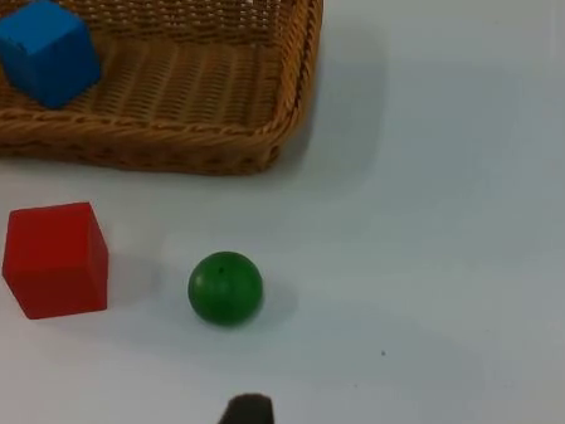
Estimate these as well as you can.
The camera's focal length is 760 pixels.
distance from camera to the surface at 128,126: 49 cm
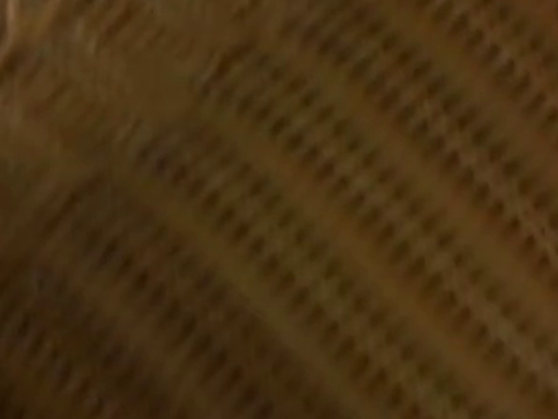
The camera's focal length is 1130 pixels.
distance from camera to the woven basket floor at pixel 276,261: 28 cm
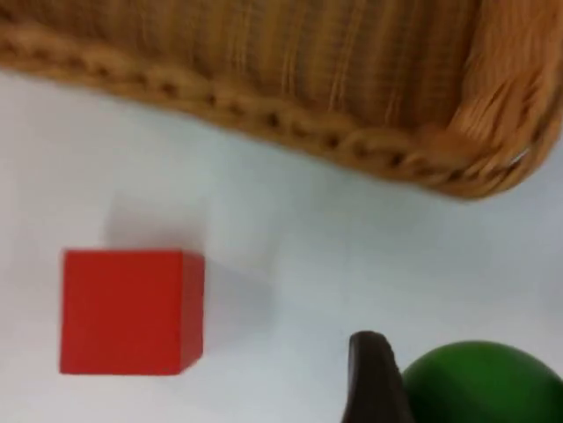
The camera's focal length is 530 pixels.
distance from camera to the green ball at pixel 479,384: 11 cm
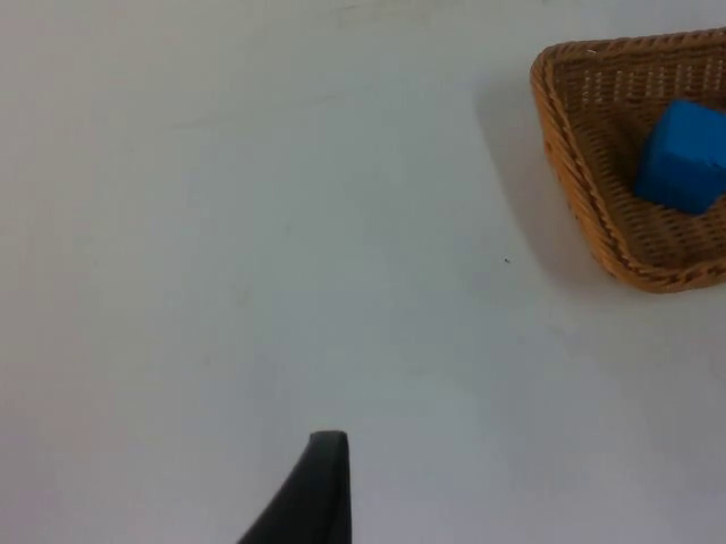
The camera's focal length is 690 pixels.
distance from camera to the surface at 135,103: 53 cm
